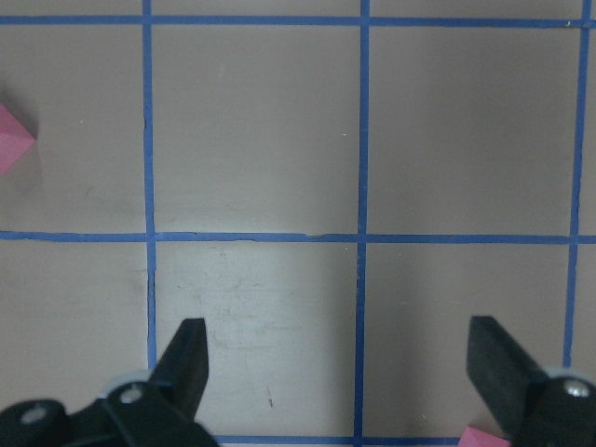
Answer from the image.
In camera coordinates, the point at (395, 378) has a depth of 19.8 inches.
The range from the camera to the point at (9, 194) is 19.2 inches.
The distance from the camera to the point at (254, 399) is 19.9 inches.
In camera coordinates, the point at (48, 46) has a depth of 18.7 inches.
